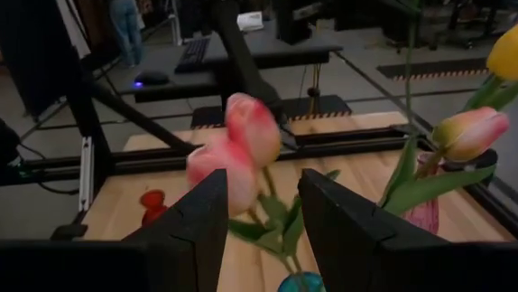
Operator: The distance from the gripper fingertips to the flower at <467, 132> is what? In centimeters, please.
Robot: 17.1
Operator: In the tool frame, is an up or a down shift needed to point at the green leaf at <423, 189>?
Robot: down
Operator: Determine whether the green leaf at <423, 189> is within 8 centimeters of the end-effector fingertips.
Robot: no
